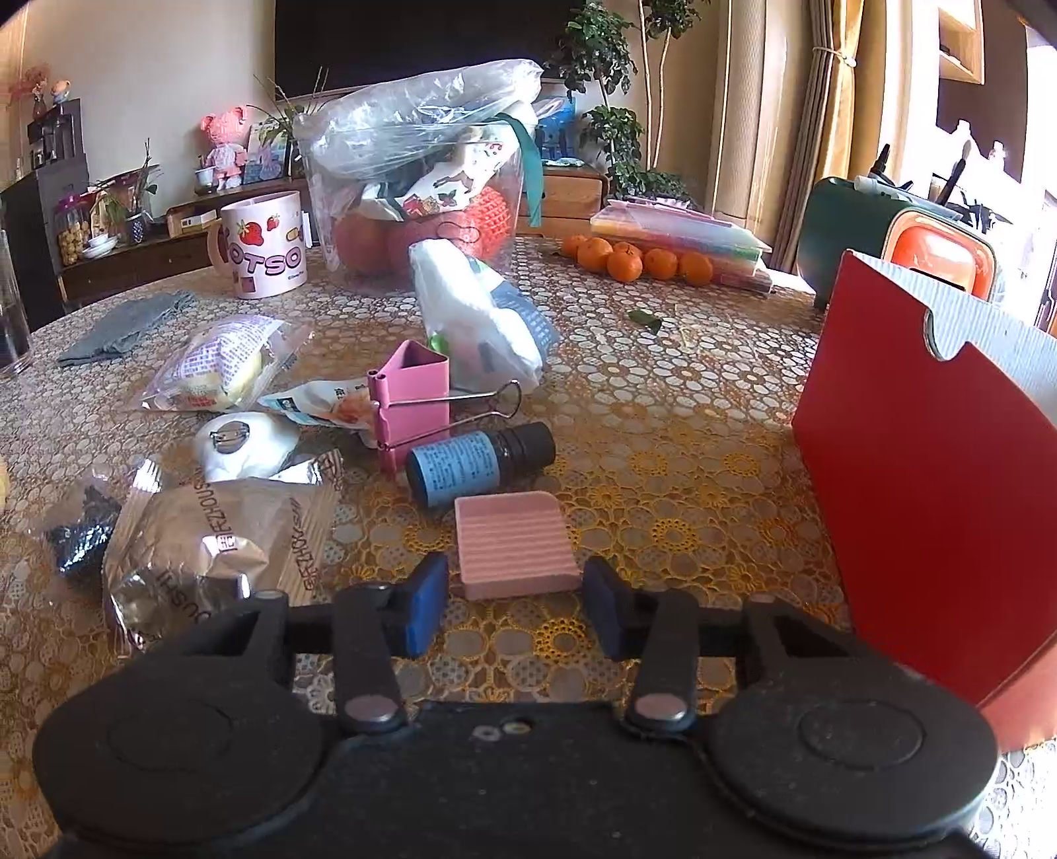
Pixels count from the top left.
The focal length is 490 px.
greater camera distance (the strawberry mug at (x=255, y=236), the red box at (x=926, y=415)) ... The strawberry mug.
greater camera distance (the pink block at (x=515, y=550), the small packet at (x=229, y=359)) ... The small packet.
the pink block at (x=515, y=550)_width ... 0.037 metres.
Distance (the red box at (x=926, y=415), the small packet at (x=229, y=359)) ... 0.314 metres.
